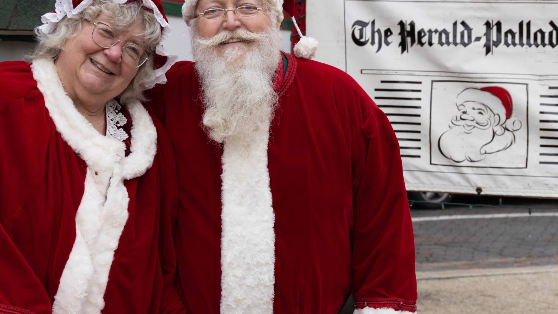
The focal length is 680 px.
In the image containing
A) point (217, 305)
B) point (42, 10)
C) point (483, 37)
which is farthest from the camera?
point (483, 37)

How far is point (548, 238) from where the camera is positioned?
314 inches

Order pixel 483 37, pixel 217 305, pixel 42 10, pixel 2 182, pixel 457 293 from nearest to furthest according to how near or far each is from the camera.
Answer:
pixel 2 182 < pixel 217 305 < pixel 42 10 < pixel 483 37 < pixel 457 293

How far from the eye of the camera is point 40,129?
6.31 ft

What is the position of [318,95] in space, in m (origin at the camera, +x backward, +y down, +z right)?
(-2.31, -0.21, 0.13)

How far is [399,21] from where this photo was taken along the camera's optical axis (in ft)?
13.5

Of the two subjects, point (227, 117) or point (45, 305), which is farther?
point (227, 117)

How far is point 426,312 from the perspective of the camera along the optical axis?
5.15 metres

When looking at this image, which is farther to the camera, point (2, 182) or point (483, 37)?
point (483, 37)

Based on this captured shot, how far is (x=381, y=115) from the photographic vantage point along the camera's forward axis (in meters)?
2.34

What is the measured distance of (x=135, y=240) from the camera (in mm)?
2045

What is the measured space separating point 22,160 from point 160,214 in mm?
499

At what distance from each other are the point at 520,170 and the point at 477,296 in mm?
1726

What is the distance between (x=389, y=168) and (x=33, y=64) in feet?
3.87

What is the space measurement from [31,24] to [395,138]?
1628 millimetres

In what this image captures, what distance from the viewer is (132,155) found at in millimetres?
2089

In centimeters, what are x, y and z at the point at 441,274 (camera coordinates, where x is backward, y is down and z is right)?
(-620, 106, 146)

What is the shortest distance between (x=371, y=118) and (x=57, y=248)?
3.53ft

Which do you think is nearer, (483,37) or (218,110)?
(218,110)

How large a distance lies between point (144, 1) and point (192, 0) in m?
0.30

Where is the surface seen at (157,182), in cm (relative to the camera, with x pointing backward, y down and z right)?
(-217, 8, -39)

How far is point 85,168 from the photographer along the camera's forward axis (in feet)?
6.62

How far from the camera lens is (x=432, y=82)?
4163 millimetres
